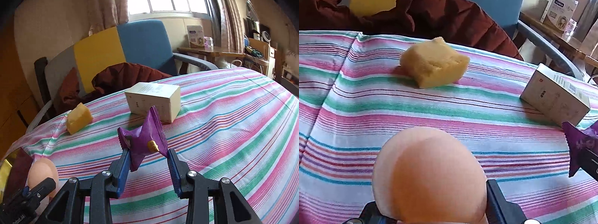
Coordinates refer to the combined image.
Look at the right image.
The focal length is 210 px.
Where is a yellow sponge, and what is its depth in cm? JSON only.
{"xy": [434, 62], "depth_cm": 23.0}
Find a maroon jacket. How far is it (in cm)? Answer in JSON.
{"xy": [432, 17], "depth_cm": 47.4}
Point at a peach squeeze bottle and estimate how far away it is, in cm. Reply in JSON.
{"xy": [429, 179], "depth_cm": 9.3}
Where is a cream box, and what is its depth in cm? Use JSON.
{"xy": [554, 93], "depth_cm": 26.1}
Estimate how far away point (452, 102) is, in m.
0.232
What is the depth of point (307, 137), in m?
0.144
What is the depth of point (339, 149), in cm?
15.2
